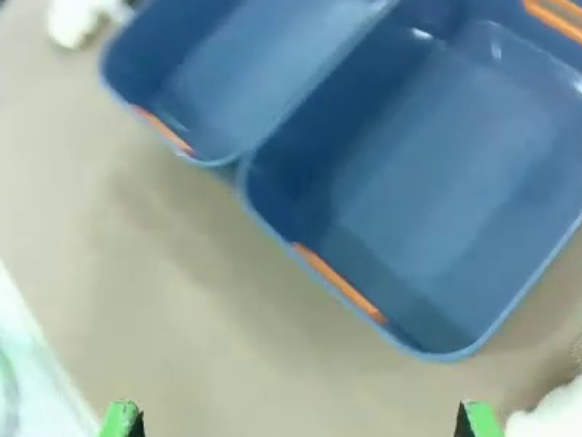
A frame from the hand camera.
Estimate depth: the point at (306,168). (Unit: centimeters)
Looks like 43.2 cm.

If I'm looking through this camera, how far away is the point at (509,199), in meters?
Roughly 0.398 m from the viewpoint.

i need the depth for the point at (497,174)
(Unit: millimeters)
Its depth is about 408 mm.

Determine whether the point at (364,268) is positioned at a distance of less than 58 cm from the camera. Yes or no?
yes

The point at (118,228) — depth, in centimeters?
About 51.9 cm.

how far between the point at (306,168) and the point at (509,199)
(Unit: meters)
~0.159 m

